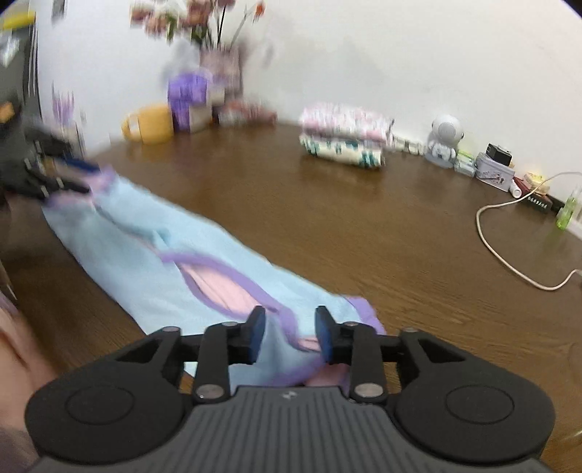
The table at [363, 226] and the surface at [152, 117]: how much farther off is the second one? Report lengths in inches.
Answer:
8.9 inches.
The surface at [147, 71] is how far from the camera? Report lengths in inches.
Answer:
35.2 inches.
How far is the surface at [79, 327] from me, looking through this camera? Report lengths in inches.
Answer:
7.5 inches.
What depth does the camera see the surface at [326, 56] at? Report lengths in inches.
Answer:
24.8 inches.
Give the depth of the surface at [395, 78] relative to the camera. Report lengths in inches.
Answer:
23.1 inches.
